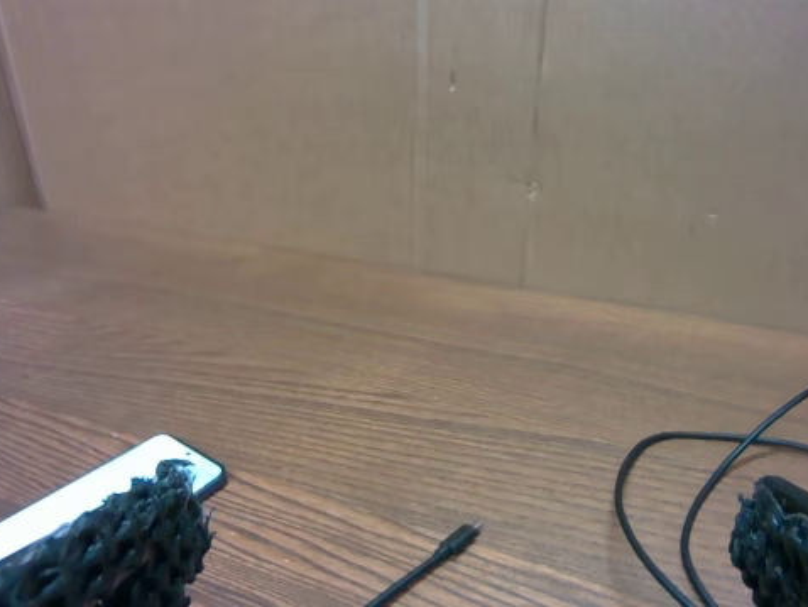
What lateral and vertical jog brings the TCP onto the line toward the phone? -> Left by 26.4 centimeters, down by 18.3 centimeters
how much further forward from the jaw tips to the phone -> 17.2 centimeters
